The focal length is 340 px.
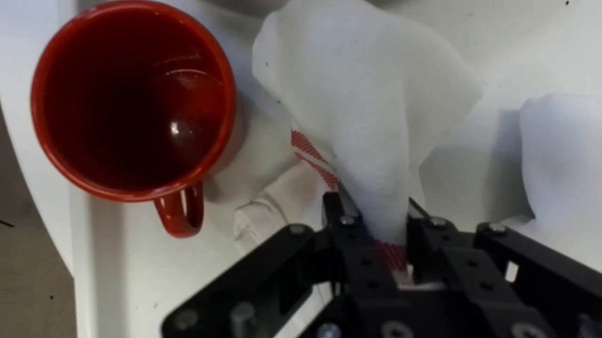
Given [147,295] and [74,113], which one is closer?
[74,113]

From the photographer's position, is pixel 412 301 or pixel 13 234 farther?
pixel 13 234

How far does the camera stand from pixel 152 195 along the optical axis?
0.516 ft

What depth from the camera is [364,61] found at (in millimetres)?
128

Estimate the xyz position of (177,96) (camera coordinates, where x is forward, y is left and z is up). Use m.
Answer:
(0.230, 0.083, 0.049)

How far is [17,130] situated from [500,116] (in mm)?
333

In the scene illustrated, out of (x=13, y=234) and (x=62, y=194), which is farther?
(x=13, y=234)

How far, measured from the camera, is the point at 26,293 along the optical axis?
97.1 cm

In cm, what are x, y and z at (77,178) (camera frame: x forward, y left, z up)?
(15.5, 10.1, -0.4)

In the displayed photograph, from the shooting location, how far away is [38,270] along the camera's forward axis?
972 mm

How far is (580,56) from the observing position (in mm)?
238

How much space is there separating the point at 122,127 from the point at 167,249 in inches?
3.35

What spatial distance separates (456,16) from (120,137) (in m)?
0.23

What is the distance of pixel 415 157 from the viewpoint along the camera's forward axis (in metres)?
0.15

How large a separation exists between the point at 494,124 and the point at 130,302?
0.908 ft

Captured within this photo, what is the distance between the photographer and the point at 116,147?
0.658ft

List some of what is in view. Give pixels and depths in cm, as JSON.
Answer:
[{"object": "towel", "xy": [343, 84], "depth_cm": 13.0}]

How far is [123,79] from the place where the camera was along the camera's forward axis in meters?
0.20
